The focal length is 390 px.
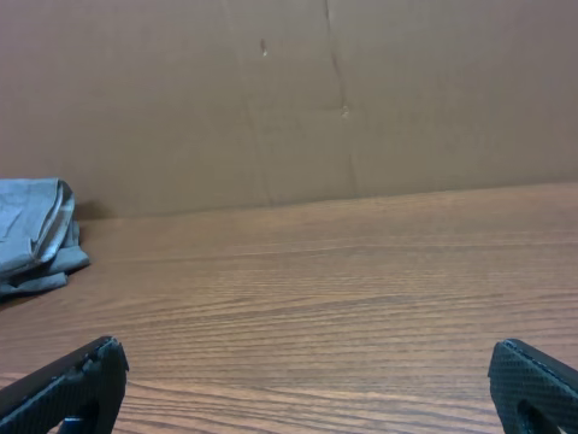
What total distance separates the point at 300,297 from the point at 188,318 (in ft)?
0.411

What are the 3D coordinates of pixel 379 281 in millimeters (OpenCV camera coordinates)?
(100, 70, 424)

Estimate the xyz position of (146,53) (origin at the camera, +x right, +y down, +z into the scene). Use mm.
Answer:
(-220, -252, 611)

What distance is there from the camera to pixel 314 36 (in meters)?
0.547

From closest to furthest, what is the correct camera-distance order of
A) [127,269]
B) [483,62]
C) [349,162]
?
[483,62] → [127,269] → [349,162]

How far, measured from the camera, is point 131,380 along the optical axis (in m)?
0.367

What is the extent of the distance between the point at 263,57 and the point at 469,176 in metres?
0.360

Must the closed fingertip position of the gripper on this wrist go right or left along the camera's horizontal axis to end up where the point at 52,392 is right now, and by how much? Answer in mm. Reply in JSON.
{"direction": "left", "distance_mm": 46}

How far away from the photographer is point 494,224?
0.480 metres

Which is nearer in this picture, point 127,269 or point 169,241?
point 127,269

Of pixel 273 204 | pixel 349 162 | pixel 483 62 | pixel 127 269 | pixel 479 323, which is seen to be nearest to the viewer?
pixel 479 323

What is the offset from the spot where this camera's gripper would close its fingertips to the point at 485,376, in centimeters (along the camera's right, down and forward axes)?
(14.5, 8.7, 19.4)

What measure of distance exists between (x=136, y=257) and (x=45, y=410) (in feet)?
1.850

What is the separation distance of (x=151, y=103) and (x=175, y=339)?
40.9cm

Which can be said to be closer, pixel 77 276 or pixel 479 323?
pixel 479 323

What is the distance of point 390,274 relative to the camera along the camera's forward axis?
0.431m

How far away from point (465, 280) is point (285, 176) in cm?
34.9

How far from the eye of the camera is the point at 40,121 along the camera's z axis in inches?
28.08

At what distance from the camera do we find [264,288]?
1.501 feet

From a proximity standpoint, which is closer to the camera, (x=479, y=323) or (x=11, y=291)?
(x=479, y=323)

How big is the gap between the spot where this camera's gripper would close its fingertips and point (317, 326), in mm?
295

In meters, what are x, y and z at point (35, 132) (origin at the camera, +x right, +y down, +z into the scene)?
(-0.461, -0.155, 0.727)

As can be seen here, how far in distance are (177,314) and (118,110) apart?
0.398 metres

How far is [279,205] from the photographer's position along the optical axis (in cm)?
67.7

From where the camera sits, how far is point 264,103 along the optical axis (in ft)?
1.992

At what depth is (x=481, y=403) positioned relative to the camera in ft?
0.888

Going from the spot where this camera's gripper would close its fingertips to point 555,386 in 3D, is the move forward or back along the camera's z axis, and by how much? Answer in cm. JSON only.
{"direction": "back", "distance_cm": 2.6}
